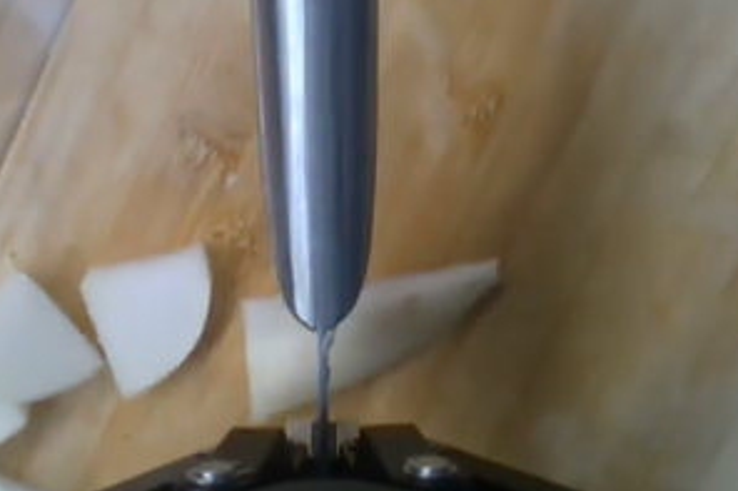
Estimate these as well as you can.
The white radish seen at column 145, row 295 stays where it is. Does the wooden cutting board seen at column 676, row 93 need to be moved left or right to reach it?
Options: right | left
left

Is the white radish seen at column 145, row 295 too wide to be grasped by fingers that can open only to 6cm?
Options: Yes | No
No

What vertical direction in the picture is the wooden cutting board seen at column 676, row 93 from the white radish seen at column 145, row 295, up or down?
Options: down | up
up

